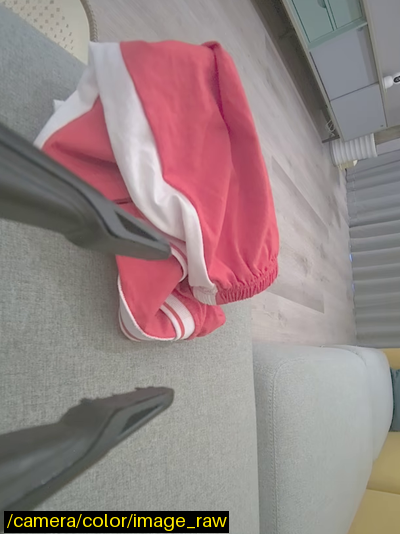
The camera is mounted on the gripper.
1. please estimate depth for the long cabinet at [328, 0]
1811 millimeters
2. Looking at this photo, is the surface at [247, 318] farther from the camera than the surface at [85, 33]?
no
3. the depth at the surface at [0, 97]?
203 millimeters
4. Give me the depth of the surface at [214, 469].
287 millimeters
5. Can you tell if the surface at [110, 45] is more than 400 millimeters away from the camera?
no
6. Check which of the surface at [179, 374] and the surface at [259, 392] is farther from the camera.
the surface at [259, 392]
